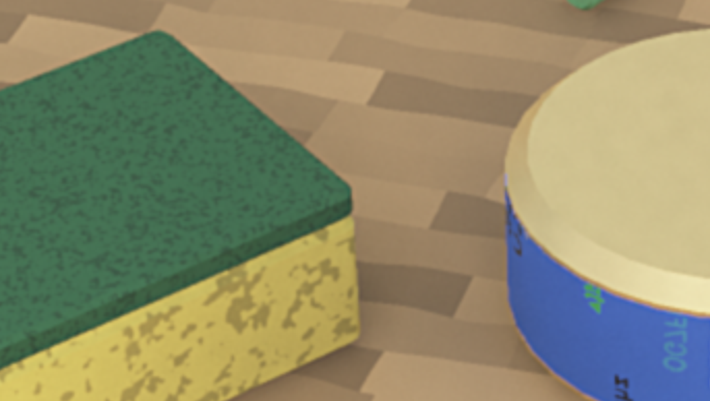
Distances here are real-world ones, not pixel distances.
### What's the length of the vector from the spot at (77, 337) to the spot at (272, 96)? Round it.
The spot at (77, 337) and the spot at (272, 96) sit about 12 centimeters from each other.

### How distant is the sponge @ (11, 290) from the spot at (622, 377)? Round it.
The vector from the spot at (622, 377) to the sponge @ (11, 290) has a length of 10 centimeters.

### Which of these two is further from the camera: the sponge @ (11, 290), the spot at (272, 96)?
In terms of distance to the camera, between the sponge @ (11, 290) and the spot at (272, 96) the larger belongs to the spot at (272, 96).

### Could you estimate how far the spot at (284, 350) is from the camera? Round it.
In camera coordinates, the spot at (284, 350) has a depth of 53 centimeters.

